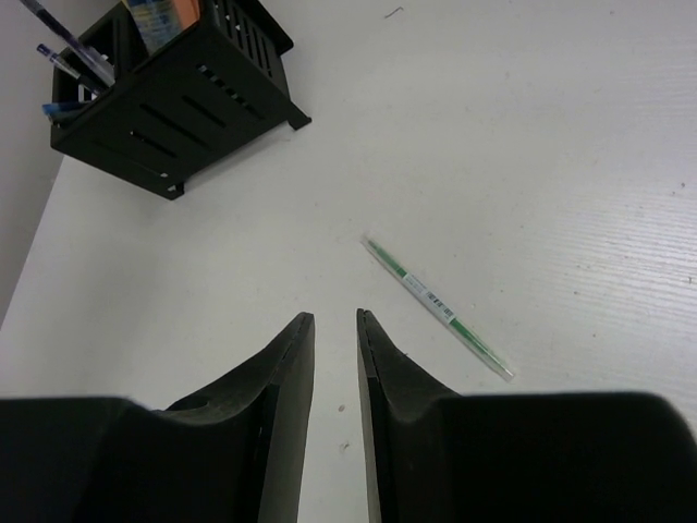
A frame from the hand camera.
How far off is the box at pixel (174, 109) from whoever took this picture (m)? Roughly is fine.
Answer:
I'd estimate 0.36 m.
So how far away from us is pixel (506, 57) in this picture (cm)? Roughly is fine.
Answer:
About 33 cm from the camera.
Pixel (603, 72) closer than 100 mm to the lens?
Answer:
no
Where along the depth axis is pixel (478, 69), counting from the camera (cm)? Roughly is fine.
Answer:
34 cm.
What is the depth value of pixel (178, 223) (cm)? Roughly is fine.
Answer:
Depth: 46 cm.
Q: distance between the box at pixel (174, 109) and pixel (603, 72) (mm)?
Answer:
approx 328 mm
